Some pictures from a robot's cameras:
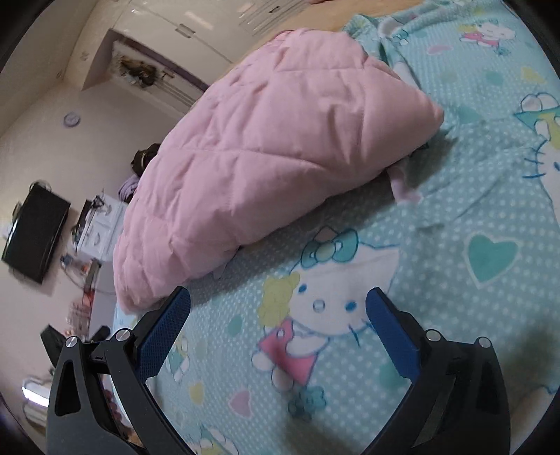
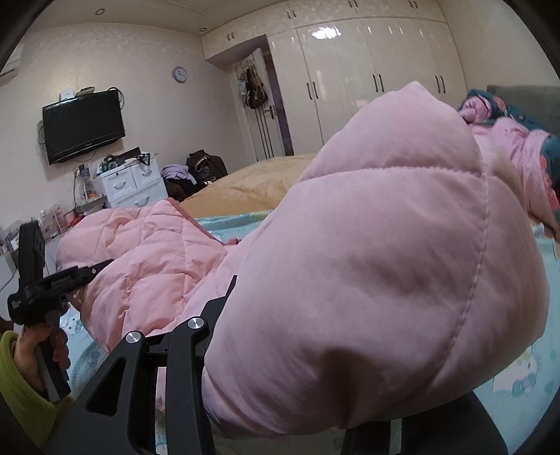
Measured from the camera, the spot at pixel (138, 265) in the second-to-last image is 226 mm away.
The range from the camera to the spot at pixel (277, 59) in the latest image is 2102 mm.
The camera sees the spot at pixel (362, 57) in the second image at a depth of 1748 mm.
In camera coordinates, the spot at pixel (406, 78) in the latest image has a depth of 1676 mm.
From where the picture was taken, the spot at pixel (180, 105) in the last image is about 2133 mm away.
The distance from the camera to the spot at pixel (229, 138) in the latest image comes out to 3057 mm.
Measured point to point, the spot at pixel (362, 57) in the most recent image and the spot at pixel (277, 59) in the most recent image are 1064 mm apart.
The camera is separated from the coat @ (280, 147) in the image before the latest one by 115 mm.
